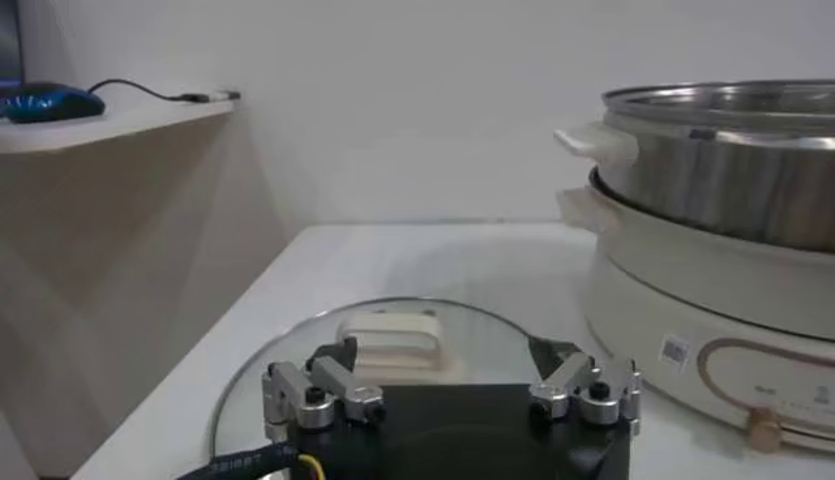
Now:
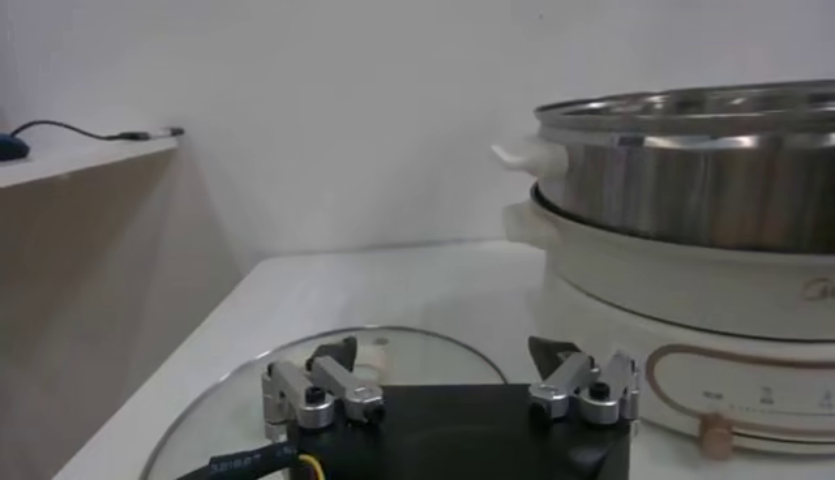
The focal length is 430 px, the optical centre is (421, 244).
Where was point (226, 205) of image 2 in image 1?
[276, 171]
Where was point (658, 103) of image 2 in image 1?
[729, 94]
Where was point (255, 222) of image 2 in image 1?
[303, 189]
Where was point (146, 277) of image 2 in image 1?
[198, 236]
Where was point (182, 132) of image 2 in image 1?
[238, 96]
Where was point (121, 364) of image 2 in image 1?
[172, 316]
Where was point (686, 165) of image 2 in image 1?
[765, 161]
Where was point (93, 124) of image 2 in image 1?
[158, 81]
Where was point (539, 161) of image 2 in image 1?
[607, 149]
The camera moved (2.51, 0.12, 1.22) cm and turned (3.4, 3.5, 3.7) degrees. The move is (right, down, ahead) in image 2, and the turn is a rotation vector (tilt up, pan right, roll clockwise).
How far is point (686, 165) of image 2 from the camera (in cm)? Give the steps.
In image 1: (765, 161)
Lens distortion: small
With the camera's turn undone = (765, 161) rotated by (-3.4, -3.5, -3.7) degrees = (716, 170)
Disparity in x = 716 - 686 = 30 px
Pixels from centre = 716 - 421 = 295 px
Depth = (focal length × move right - pixels from centre × move ahead) / disparity = (430 × 2.51 - 295 × 1.22) / 30 = (1079.3 - 359.9) / 30 = 719.4 / 30 = 24.0 cm
